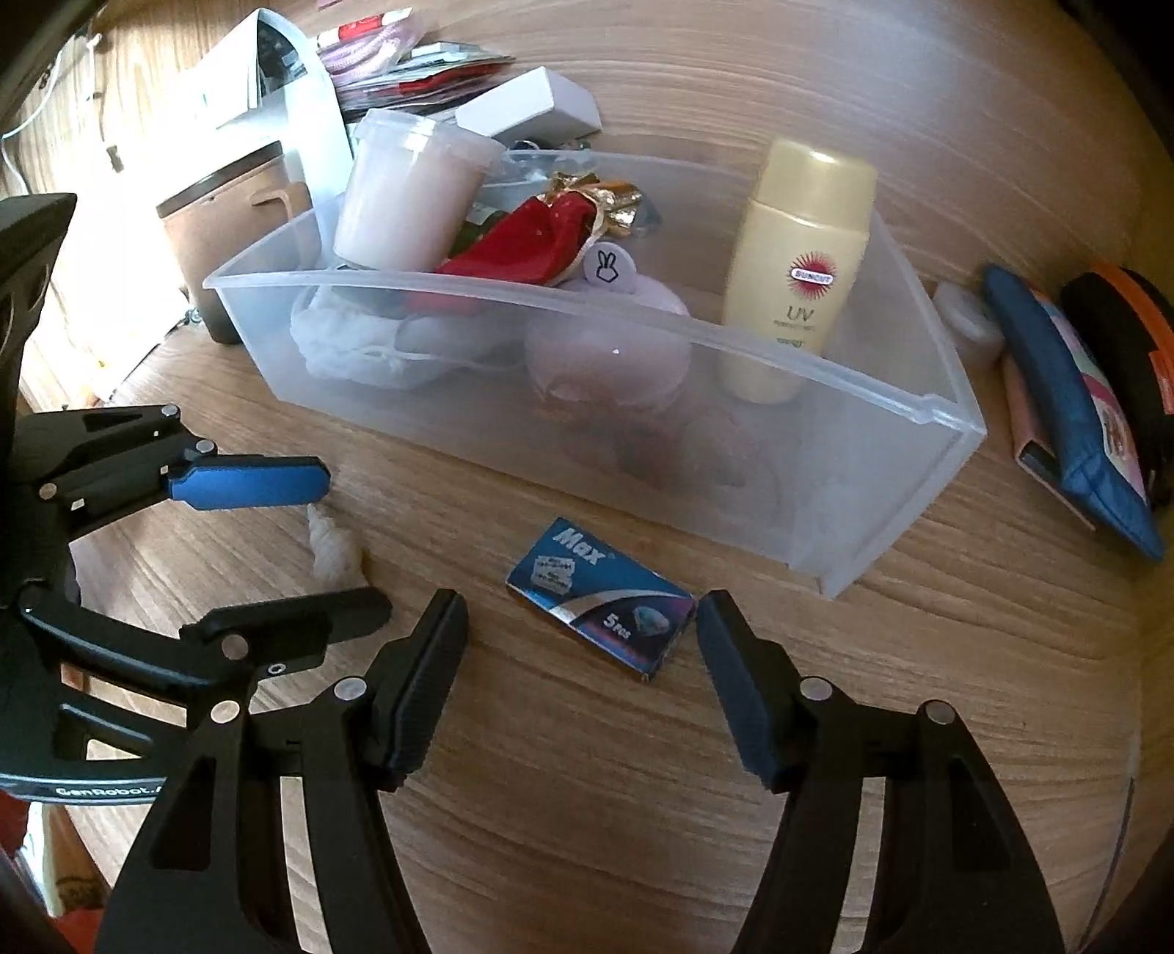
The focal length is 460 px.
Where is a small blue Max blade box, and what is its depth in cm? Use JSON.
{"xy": [600, 599], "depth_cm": 12.1}
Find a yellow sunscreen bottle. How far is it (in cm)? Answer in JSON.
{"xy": [795, 271], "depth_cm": 12.0}
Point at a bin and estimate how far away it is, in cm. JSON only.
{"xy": [910, 410], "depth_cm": 6.9}
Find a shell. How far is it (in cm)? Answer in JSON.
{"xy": [334, 547], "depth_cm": 12.5}
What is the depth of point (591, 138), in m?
0.260
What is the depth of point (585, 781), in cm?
9.7
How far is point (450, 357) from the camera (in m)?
0.116
